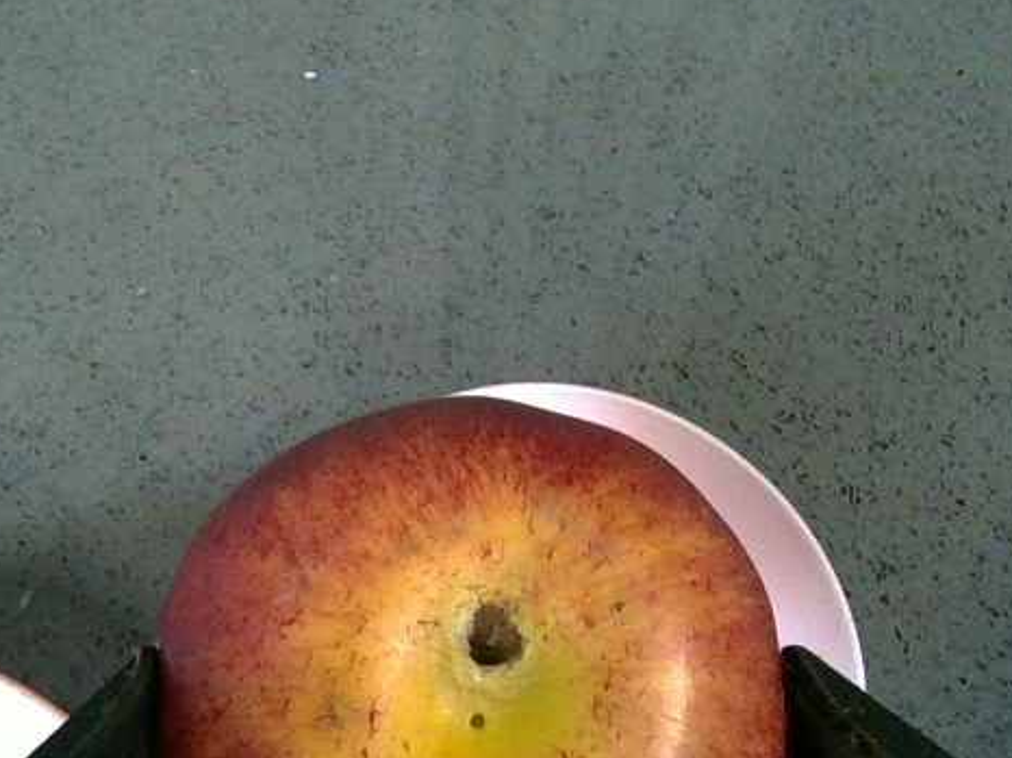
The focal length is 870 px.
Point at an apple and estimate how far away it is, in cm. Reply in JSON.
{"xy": [472, 719], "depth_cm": 8.0}
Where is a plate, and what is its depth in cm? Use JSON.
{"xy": [800, 578], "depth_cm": 18.2}
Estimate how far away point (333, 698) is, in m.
0.081
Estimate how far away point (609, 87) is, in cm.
30.9
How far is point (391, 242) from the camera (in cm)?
28.1
